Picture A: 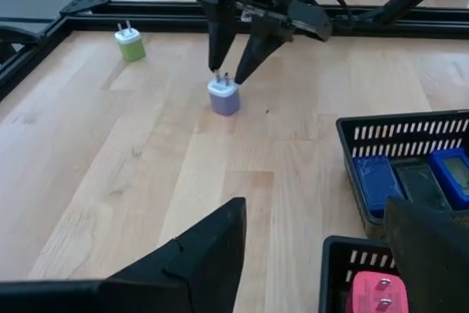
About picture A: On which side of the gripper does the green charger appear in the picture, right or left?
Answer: Left
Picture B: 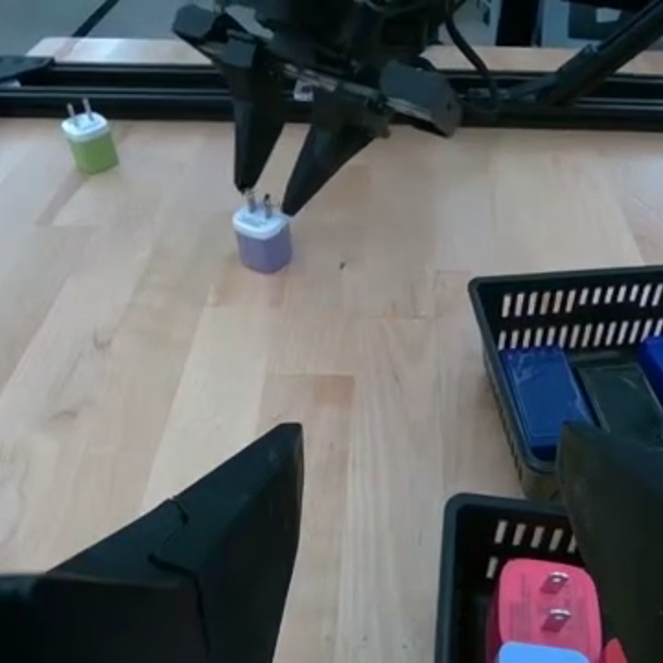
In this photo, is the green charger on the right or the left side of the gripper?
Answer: Left
